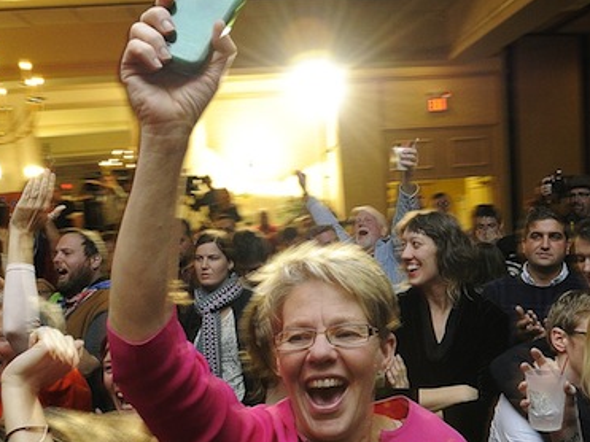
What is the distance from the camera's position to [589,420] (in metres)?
1.96

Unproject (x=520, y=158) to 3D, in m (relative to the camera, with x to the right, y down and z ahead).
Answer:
(2.99, -0.82, 9.86)

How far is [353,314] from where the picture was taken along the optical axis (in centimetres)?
122

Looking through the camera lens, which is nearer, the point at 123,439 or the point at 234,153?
the point at 123,439

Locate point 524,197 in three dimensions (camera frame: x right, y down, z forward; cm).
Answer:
(306, -30, 990)

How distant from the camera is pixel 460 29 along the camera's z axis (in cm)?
914

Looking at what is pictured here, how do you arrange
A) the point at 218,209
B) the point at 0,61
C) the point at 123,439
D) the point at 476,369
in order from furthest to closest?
the point at 0,61 > the point at 218,209 > the point at 476,369 > the point at 123,439

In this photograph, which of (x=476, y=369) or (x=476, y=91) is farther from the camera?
(x=476, y=91)

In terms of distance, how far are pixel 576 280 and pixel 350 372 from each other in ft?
8.93

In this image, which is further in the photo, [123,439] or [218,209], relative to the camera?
[218,209]

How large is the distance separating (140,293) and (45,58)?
8812mm

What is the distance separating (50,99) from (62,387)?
877 cm

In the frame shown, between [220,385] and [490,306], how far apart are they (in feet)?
7.31

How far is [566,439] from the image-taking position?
6.86 feet

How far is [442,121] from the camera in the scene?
33.0 ft

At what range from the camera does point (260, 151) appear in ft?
34.6

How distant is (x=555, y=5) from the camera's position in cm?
710

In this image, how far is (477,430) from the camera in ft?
9.28

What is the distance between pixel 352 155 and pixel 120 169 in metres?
3.03

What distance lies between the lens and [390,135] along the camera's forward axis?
10078mm

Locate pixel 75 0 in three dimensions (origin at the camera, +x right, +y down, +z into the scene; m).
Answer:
(-2.29, -2.28, 8.01)

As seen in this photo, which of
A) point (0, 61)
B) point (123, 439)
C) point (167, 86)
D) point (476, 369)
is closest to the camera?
point (167, 86)

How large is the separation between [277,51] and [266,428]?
8726 mm
